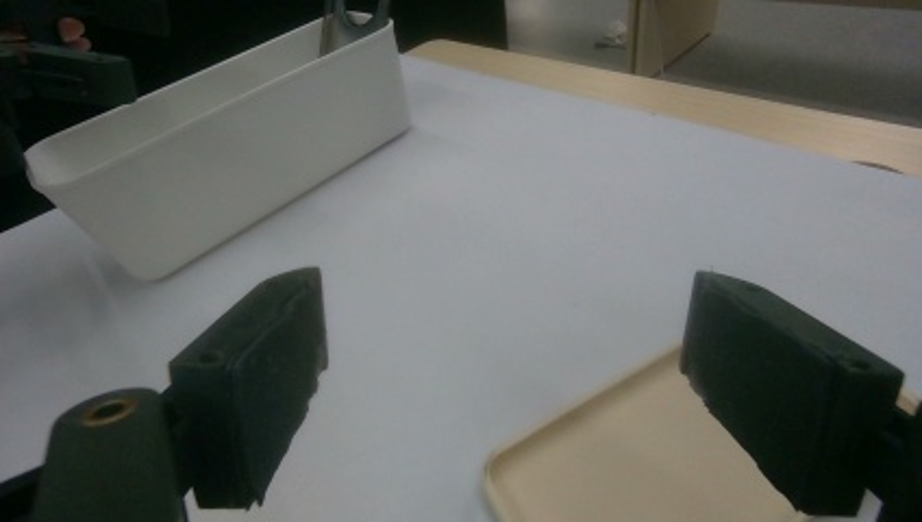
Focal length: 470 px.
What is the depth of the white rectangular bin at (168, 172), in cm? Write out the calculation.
Physical size ≈ 25.8 cm
Edges: (74, 220), (401, 77)
Size in pixels = sqrt((401 - 74)^2 + (220 - 77)^2) = 357 px
Distance = focal length * physical size / size in pixels = 470 * 25.8 / 357 = 34.0 cm
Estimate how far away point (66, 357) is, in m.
0.308
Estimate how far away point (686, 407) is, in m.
0.211
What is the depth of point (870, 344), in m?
0.218
